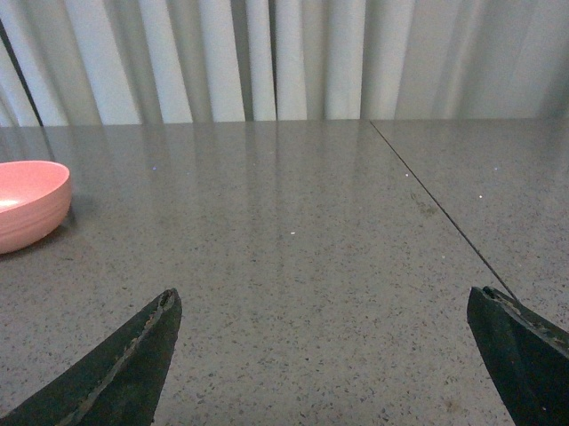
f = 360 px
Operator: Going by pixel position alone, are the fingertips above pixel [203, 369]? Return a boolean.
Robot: True.
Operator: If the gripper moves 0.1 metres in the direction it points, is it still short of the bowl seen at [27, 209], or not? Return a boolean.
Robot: True
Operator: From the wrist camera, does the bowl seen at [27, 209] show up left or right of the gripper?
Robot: Left.
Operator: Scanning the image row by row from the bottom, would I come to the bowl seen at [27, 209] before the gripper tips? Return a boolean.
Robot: False.
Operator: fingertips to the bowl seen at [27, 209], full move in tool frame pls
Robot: Left by 0.224 metres, then down by 0.071 metres, then forward by 0.181 metres.
